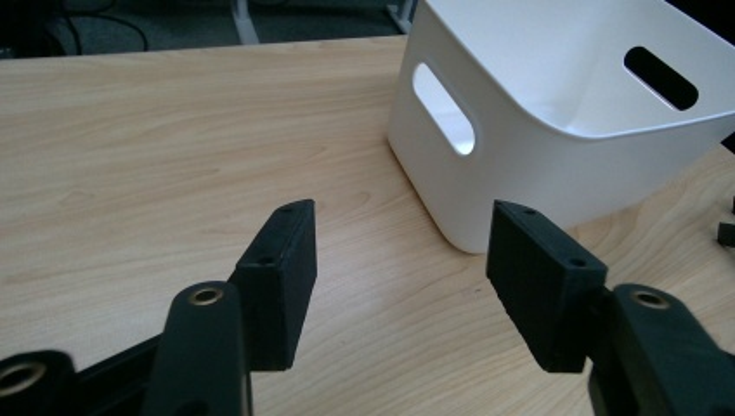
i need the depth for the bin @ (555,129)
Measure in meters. Close to 0.195 meters.
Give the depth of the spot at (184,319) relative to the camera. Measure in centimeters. About 6.1 centimeters from the camera.
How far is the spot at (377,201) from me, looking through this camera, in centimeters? The camera is 33.3 centimeters from the spot at (377,201).
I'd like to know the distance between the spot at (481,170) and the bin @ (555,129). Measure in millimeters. 59 millimeters
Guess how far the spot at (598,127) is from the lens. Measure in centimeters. That's 41.7 centimeters.
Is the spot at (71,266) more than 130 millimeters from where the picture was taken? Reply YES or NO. YES
